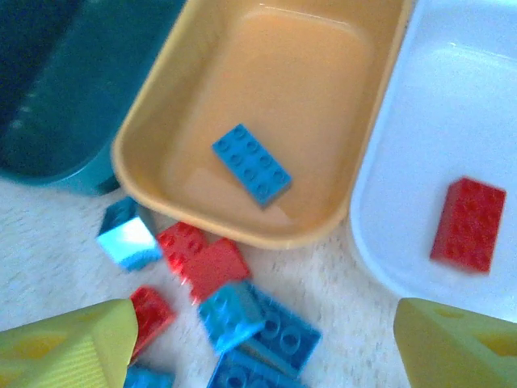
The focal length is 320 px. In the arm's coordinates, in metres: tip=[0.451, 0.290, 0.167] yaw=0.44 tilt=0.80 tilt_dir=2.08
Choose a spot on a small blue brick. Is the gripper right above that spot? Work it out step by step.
Small blue brick: at (230, 314)
Where the gripper would land: (276, 310)
Gap right in the picture ≈ -0.026 m
Gap up in the picture ≈ -0.002 m
Picture right, in the arm's axes = (cos(yaw), sin(yaw)) = (cos(0.44), sin(0.44)) = (0.905, 0.426)
Picture up, in the arm's axes = (-sin(yaw), cos(yaw)) = (-0.426, 0.905)
Move = gap right × picture right + gap up × picture up = -0.026 × (0.905, 0.426) + (-0.002) × (-0.426, 0.905) = (-0.023, -0.013) m
New position = tip + move = (0.451, 0.290) + (-0.023, -0.013) = (0.428, 0.277) m
Distance to move = √((-0.023)² + (-0.013)²) = 0.026 m
Lined up (within 0.02 m)? 0.026 ≥ 0.02, so no
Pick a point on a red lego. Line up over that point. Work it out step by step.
Red lego: at (472, 209)
Where the gripper would land: (276, 310)
Gap right in the picture ≈ 0.142 m
Gap up in the picture ≈ 0.066 m
Picture right, in the arm's axes = (cos(yaw), sin(yaw)) = (cos(0.44), sin(0.44)) = (0.905, 0.426)
Picture up, in the arm's axes = (-sin(yaw), cos(yaw)) = (-0.426, 0.905)
Move = gap right × picture right + gap up × picture up = 0.142 × (0.905, 0.426) + 0.066 × (-0.426, 0.905) = (0.100, 0.120) m
New position = tip + move = (0.451, 0.290) + (0.100, 0.120) = (0.551, 0.410) m
Distance to move = √(0.100² + 0.120²) = 0.156 m
Already lined up (within 0.02 m)? 0.156 ≥ 0.02, so no
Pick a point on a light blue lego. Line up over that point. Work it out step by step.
Light blue lego: at (126, 234)
Where the gripper would land: (276, 310)
Gap right in the picture ≈ -0.105 m
Gap up in the picture ≈ 0.052 m
Picture right, in the arm's axes = (cos(yaw), sin(yaw)) = (cos(0.44), sin(0.44)) = (0.905, 0.426)
Picture up, in the arm's axes = (-sin(yaw), cos(yaw)) = (-0.426, 0.905)
Move = gap right × picture right + gap up × picture up = -0.105 × (0.905, 0.426) + 0.052 × (-0.426, 0.905) = (-0.117, 0.002) m
New position = tip + move = (0.451, 0.290) + (-0.117, 0.002) = (0.334, 0.292) m
Distance to move = √((-0.117)² + 0.002²) = 0.117 m
Already lined up (within 0.02 m)? 0.117 ≥ 0.02, so no
